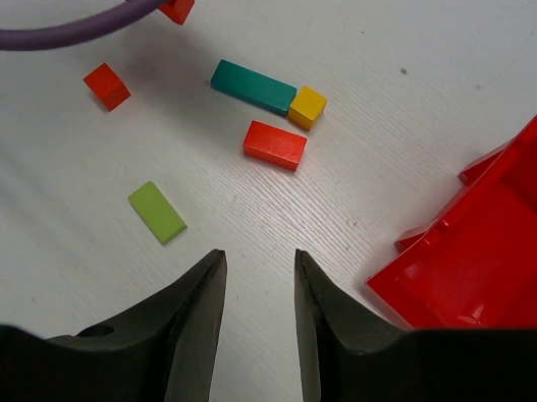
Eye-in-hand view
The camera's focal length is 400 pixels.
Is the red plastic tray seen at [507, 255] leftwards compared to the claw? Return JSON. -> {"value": false}
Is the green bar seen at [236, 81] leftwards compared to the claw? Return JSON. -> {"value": true}
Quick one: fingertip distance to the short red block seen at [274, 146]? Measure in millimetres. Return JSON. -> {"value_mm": 204}
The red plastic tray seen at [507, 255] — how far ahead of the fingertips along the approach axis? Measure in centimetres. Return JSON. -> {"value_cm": 11.4}
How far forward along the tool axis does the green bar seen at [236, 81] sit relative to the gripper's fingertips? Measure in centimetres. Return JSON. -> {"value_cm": 23.9}
